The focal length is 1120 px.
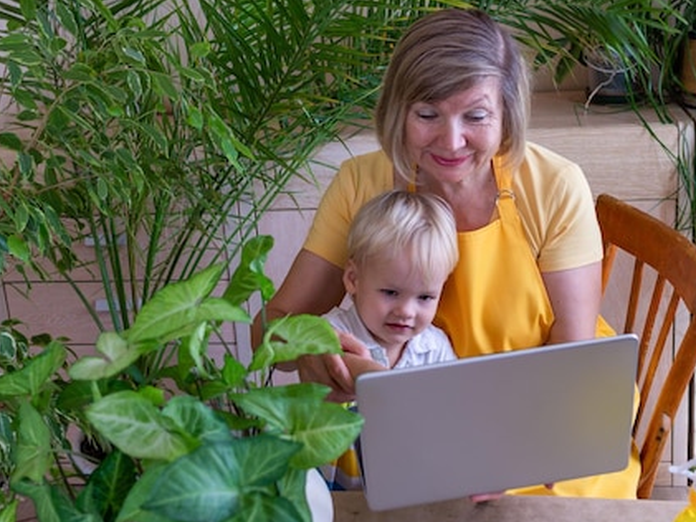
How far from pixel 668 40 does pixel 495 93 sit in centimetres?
98

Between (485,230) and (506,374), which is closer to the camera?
(506,374)

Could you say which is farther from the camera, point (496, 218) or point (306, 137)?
point (306, 137)

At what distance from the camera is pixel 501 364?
116 centimetres

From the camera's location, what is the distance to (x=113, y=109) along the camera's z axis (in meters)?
1.55

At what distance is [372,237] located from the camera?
5.79 ft

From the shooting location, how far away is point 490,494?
135 centimetres

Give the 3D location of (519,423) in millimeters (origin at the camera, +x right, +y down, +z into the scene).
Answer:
(186, 177, 1208)

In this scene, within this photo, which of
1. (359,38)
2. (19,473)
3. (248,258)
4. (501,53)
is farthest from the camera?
(359,38)

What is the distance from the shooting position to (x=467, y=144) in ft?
6.16

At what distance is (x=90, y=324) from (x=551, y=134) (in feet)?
4.12

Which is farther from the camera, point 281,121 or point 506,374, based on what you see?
point 281,121

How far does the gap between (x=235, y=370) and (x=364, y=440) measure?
21 centimetres

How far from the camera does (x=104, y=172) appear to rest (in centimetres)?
174

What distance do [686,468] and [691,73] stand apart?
1.72 meters

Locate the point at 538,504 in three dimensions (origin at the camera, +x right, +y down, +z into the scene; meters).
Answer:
(0.23, 0.30, 1.36)

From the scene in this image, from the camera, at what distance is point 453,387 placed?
3.81 feet

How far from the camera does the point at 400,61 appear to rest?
1891 mm

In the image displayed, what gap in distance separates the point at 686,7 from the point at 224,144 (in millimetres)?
1478

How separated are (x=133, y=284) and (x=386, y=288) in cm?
88

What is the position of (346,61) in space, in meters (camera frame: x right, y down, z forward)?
(0.00, -0.42, 2.40)

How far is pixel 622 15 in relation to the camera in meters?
2.42

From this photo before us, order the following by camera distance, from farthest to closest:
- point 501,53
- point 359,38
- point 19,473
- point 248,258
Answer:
point 359,38 > point 501,53 > point 248,258 > point 19,473
